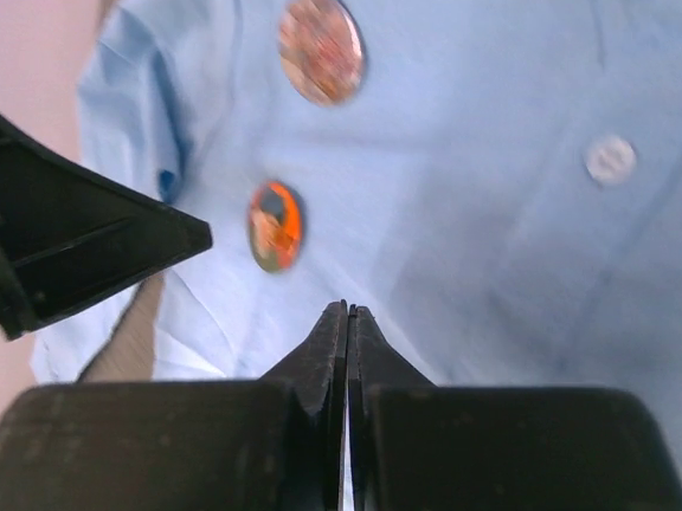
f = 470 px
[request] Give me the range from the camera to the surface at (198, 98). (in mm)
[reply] 271 millimetres
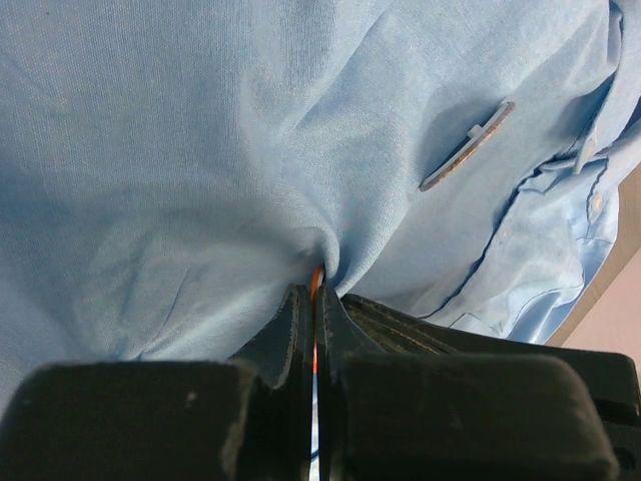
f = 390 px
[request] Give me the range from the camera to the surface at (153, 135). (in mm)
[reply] 89 millimetres
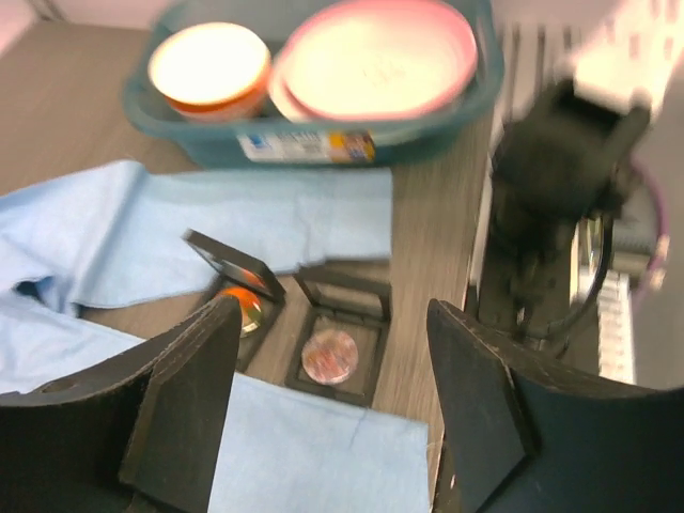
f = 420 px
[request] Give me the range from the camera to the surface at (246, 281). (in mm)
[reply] 352 millimetres
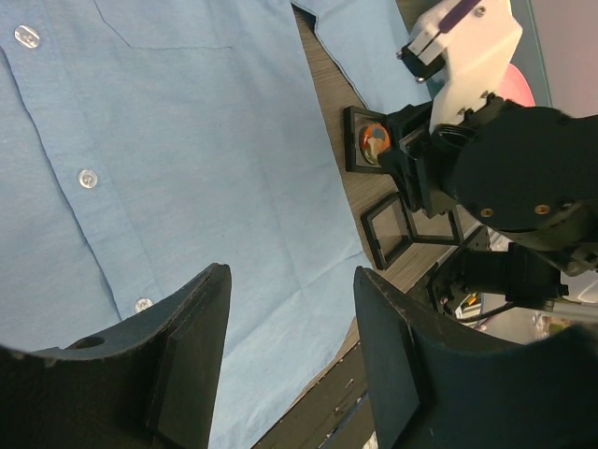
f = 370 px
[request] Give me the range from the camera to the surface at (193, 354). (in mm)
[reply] 95 millimetres
